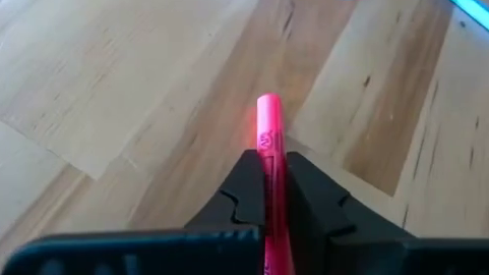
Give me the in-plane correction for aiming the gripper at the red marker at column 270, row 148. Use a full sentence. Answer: In its own frame, the gripper should go toward the red marker at column 270, row 148 by 5 mm left and 14 mm up.
